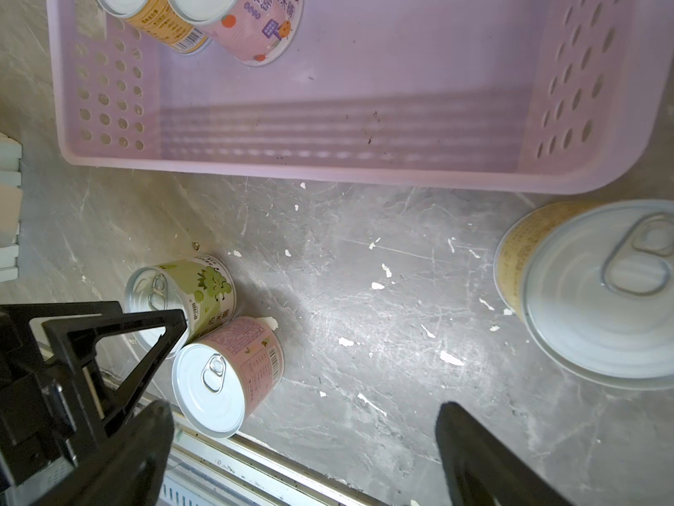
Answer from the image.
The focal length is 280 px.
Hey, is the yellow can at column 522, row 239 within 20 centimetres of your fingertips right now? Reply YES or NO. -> YES
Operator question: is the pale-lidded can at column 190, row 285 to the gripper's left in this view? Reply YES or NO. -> YES
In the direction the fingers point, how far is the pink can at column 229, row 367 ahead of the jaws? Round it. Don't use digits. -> ten centimetres
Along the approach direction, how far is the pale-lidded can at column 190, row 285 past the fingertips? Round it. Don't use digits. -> fourteen centimetres
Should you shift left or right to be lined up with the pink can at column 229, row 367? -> left
